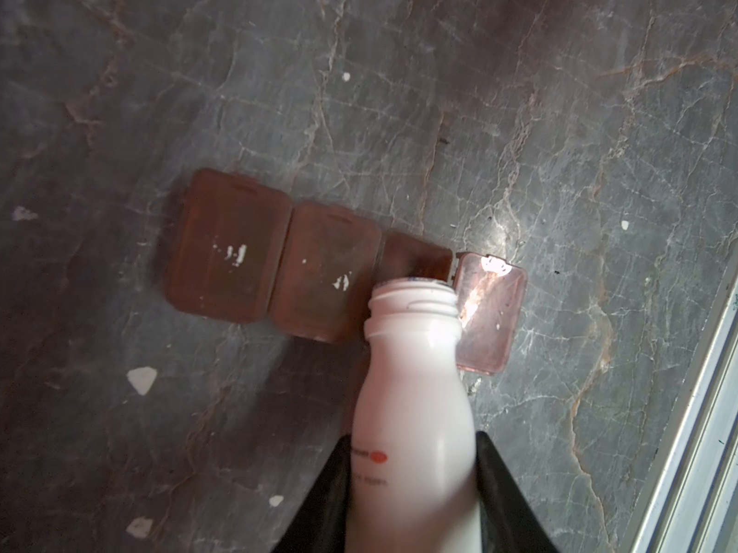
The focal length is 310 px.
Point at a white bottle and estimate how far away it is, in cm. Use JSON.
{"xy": [413, 509], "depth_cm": 6.9}
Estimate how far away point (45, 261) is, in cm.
10.0
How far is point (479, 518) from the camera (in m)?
0.08
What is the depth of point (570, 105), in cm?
15.0
